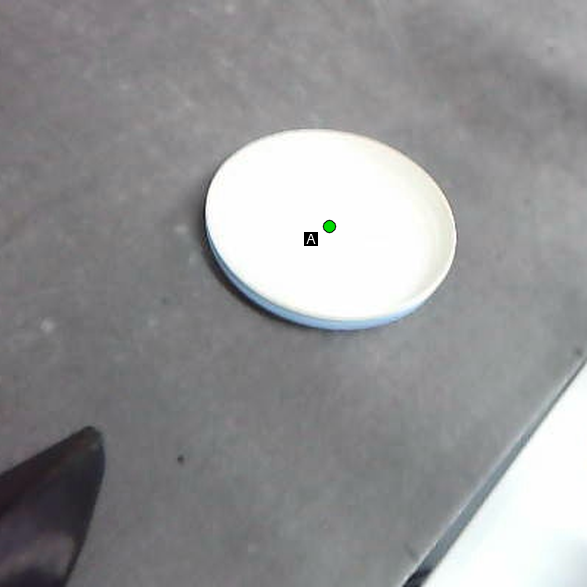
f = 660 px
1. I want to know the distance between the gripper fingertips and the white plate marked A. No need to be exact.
About 44 cm.
